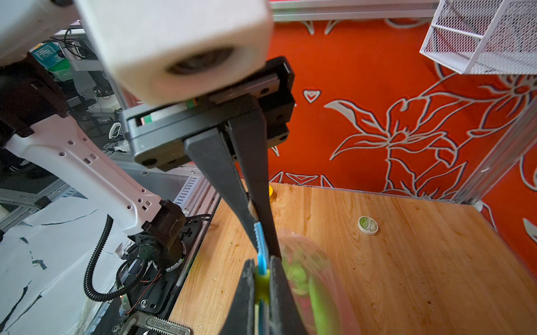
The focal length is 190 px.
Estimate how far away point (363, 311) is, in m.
0.35
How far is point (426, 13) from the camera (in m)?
0.34
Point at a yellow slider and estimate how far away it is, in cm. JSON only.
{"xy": [261, 282], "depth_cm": 8.8}
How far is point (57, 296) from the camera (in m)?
0.39
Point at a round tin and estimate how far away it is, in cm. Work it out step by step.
Pixel: (367, 225)
Endpoints: (358, 223), (378, 228)
Apparent span = sqrt((378 - 358)^2 + (228 - 223)^2) = 21 px
Actual span ≈ 5.0 cm
Distance from the camera = focal length * actual span / apparent span = 190 * 5.0 / 21 = 45.2 cm
